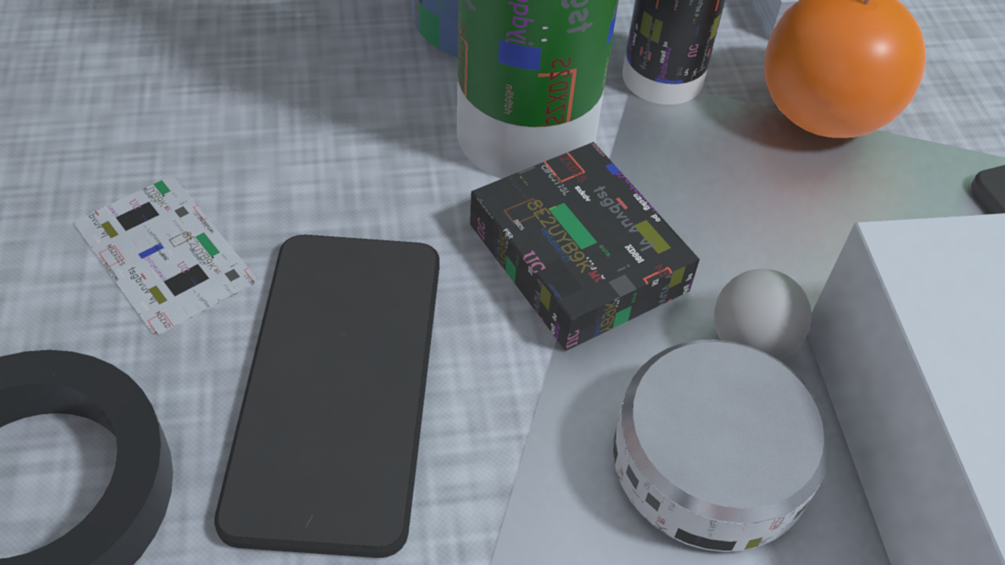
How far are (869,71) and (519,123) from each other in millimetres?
177

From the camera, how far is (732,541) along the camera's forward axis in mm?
407

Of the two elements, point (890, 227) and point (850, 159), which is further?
point (850, 159)

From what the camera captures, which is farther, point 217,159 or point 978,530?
point 217,159

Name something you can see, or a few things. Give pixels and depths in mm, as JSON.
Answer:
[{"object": "can", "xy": [720, 445], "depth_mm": 409}, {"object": "box", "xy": [582, 244], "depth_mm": 482}]

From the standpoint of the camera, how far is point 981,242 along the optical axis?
42.6cm

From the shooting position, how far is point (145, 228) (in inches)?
20.03

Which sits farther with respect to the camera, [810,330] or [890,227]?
[810,330]

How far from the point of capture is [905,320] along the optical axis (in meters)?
0.40

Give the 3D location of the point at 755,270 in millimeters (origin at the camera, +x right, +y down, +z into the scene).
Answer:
(113, -5, 463)

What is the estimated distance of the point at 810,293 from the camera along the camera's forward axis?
19.83 inches

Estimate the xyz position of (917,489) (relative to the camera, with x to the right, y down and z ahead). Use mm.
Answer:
(158, 79, 393)

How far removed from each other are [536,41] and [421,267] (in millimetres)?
118

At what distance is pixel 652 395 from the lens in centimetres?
42.2

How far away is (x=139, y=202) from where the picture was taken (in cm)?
51.9

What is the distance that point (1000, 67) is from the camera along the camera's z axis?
24.34 inches

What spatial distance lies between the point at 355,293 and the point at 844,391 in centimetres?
22.4

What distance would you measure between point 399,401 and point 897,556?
213 millimetres
